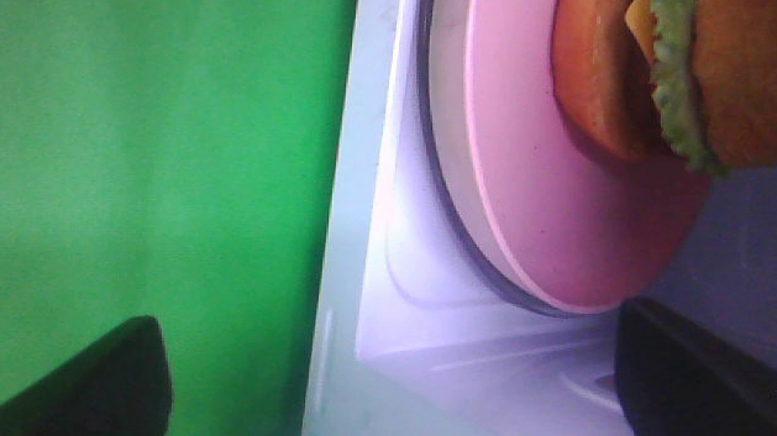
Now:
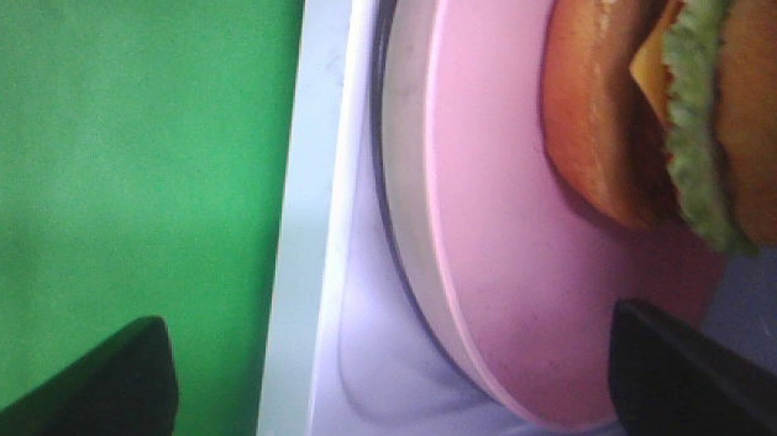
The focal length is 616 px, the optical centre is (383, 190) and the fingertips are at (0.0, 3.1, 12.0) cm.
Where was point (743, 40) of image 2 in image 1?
out of view
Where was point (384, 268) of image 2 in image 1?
[423, 181]
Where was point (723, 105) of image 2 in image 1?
[697, 45]
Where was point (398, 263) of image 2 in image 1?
[438, 173]
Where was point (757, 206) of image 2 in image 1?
[724, 129]
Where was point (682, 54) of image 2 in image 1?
[665, 3]
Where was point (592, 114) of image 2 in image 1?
[593, 57]
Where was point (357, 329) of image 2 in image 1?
[401, 229]
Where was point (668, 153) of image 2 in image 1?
[653, 84]
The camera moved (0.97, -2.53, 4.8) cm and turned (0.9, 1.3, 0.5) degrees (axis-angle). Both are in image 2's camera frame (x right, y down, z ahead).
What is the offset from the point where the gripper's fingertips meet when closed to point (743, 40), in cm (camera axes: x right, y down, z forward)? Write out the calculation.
Same point in image 1: out of view, so can't triangulate
Depth ~ 17.6 cm
Right of the camera ~ 10.1 cm
Down from the camera ~ -4.2 cm
Offset = (right, down, depth) - fingertips = (10.1, -4.2, 17.6) - (0.0, 3.1, 12.0) = (10.1, -7.3, 5.6) cm
If I closed now, would that point be between the fingertips? no
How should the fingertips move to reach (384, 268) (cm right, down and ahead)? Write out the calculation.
Same point in image 1: (423, 181)
Lens distortion: small
Corrected for the turn = (423, 181) rotated by (-0.9, -1.3, -0.5) degrees = (409, 190)
Parallax in y = 190 - 268 = -78 px
Pixels from centre = 190 - 190 = 0 px
Depth = (focal length * move down - pixels from centre * move ahead) / parallax = (616 * (-2.53) - 0 * 4.8) / (-78) = (-1558.48 - 0) / (-78) = -1558.48 / (-78) = 20.0 cm
Right of the camera = (x - centre x) * depth / focal length = (384 - 383) * 20.0 / 616 = 0.0 cm
Down from the camera = (y - centre y) * depth / focal length = (268 - 190) * 20.0 / 616 = 2.5 cm
Offset = (right, down, depth) - fingertips = (0.0, 2.5, 20.0) - (0.0, 3.1, 12.0) = (0.0, -0.6, 8.0) cm
If I closed now, would that point be between the fingertips? no
